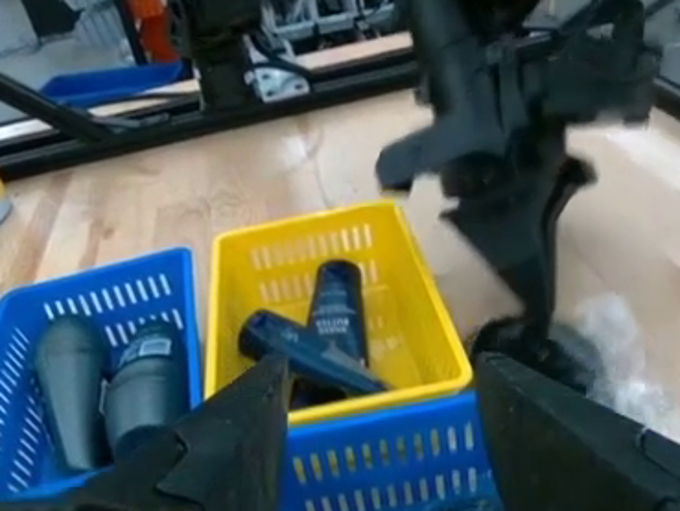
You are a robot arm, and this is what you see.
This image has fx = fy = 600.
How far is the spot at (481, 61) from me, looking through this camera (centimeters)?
31.5
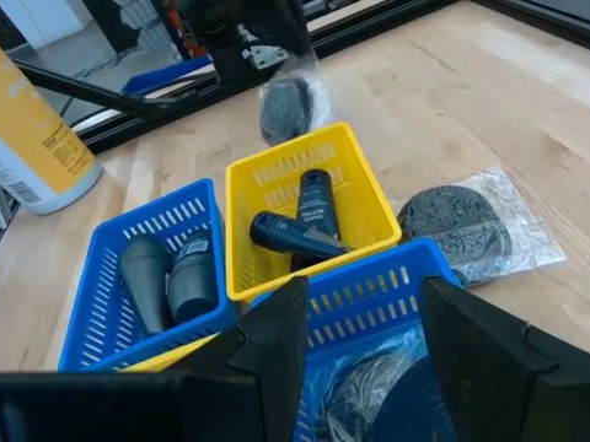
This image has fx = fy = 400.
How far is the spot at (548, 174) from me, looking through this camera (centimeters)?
29.1
